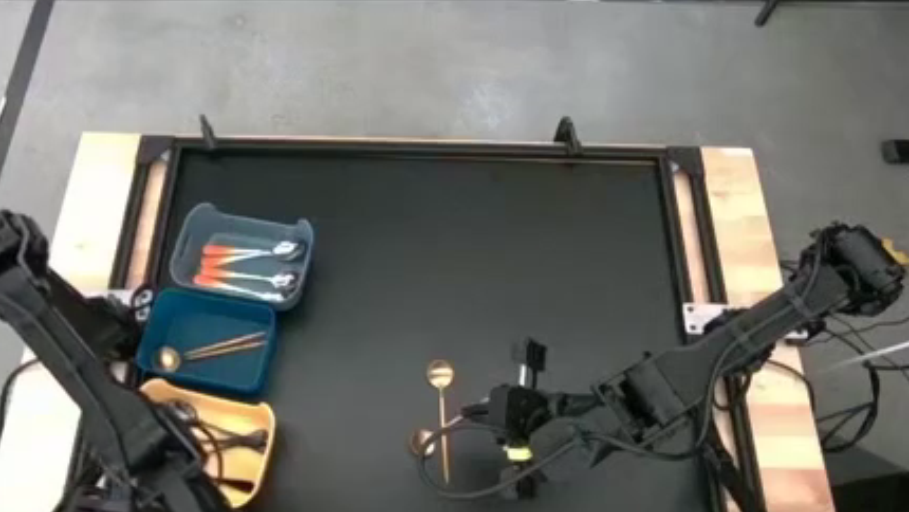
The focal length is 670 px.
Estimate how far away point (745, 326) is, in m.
0.654
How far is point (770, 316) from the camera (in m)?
0.648
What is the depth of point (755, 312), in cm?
65.3
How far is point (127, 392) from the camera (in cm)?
65.4
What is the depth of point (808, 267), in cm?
64.5
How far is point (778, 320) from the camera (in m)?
0.645
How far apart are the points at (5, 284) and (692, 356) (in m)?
0.664
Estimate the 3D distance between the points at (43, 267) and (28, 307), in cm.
6.2
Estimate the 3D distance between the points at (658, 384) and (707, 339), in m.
0.065
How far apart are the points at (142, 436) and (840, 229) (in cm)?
73.1
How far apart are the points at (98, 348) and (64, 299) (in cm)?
12.3
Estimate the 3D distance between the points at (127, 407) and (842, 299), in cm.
68.7
